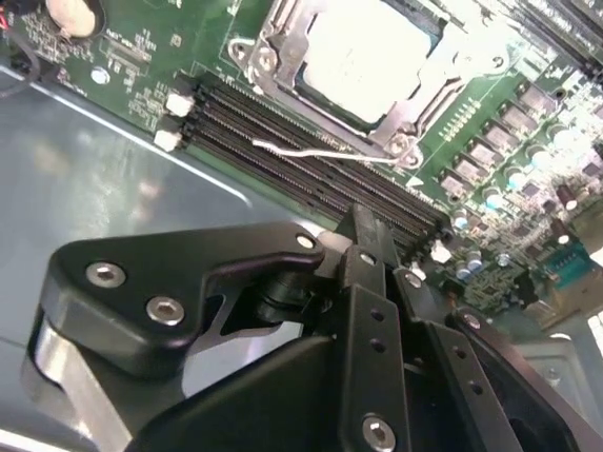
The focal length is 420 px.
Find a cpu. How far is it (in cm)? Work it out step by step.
Position in the image: (362, 53)
Edge pixels: (316, 24), (413, 89)
Size in pixels = sqrt((413 - 316)^2 + (89 - 24)^2) = 117 px
Physical size: about 4.8 cm
Distance from the camera = focal length * physical size / size in pixels = 420 * 4.8 / 117 = 17.2 cm
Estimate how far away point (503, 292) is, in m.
0.262
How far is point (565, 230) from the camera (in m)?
0.217
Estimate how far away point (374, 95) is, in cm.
18.1
